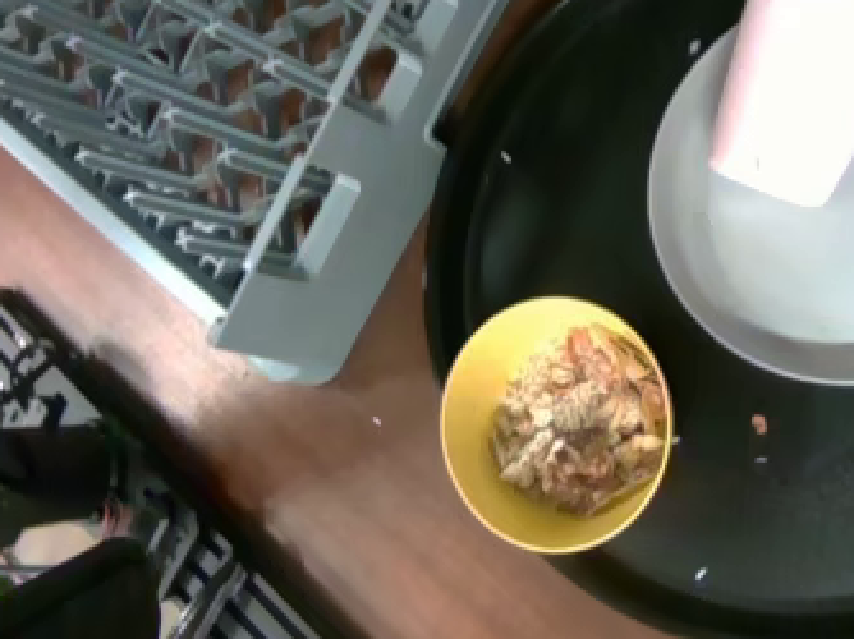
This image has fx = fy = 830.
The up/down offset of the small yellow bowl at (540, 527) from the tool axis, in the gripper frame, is 0.211 m down.
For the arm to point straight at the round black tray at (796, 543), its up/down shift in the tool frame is 0.201 m down.
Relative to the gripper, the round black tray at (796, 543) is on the right.
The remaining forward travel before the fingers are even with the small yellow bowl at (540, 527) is 0.252 m.
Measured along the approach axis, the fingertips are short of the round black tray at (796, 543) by 0.231 m.
